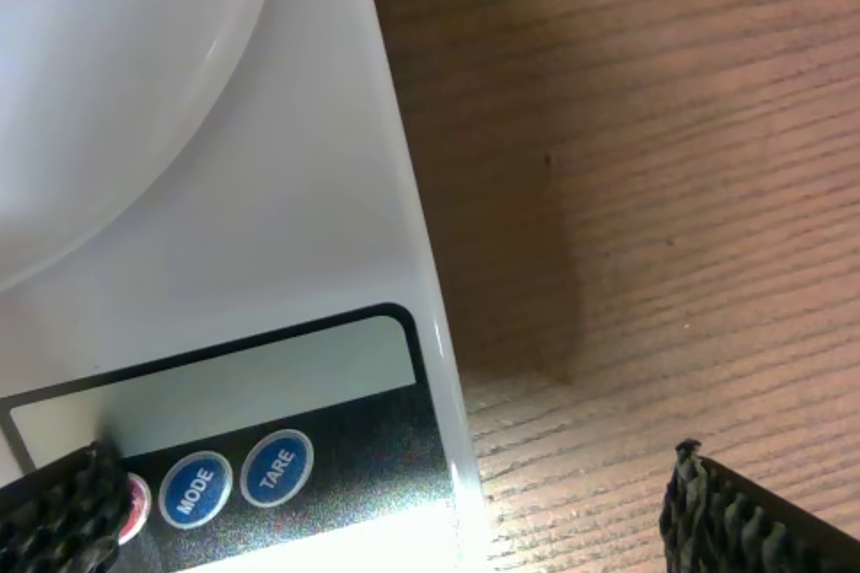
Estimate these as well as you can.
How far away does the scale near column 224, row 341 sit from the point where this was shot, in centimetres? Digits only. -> 9
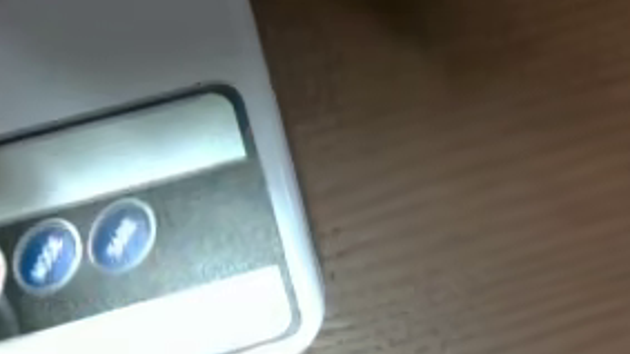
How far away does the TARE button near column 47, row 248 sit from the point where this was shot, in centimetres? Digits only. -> 13
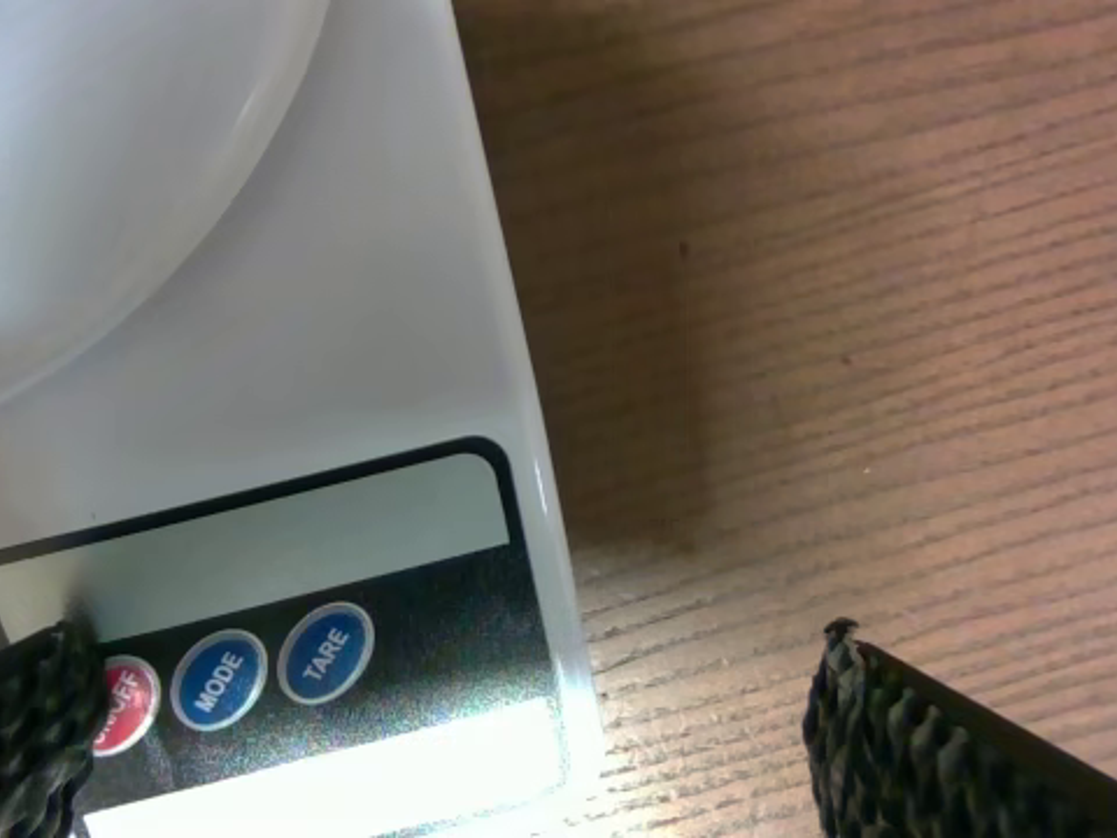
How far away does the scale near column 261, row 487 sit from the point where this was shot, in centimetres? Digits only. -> 9
